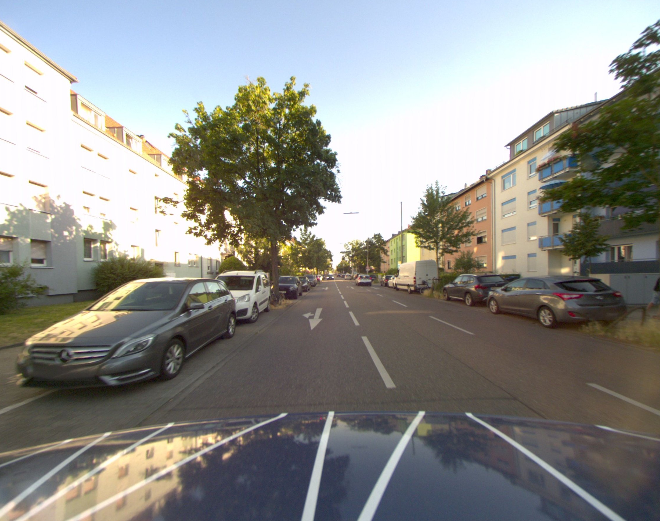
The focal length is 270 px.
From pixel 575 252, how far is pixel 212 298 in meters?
18.8

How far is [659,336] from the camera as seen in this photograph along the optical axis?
18.2 feet

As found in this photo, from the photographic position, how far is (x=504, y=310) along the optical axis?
9.54m

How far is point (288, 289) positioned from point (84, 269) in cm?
1182

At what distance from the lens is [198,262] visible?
29296 millimetres

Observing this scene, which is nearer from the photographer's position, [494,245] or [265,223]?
[265,223]

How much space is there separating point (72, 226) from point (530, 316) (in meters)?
21.5

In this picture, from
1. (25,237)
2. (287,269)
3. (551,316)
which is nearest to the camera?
(551,316)

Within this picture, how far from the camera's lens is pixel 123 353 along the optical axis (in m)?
3.44

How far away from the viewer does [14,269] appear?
12.1 m

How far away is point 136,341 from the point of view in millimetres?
3665

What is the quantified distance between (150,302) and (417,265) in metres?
18.4

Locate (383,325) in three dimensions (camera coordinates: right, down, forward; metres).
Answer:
(1.65, 1.99, 8.05)

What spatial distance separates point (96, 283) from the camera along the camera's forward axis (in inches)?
638

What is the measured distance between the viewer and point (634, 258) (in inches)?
670

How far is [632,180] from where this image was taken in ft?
22.3

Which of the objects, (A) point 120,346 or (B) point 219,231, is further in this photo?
(B) point 219,231

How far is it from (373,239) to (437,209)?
126 ft

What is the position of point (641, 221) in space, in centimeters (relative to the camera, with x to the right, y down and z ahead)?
(743, -91, 640)

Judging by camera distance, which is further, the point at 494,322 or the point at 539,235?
the point at 539,235

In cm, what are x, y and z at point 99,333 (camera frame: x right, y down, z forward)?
(-328, 103, 375)

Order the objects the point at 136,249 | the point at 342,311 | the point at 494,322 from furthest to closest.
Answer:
1. the point at 136,249
2. the point at 342,311
3. the point at 494,322

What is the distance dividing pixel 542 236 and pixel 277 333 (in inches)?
1007
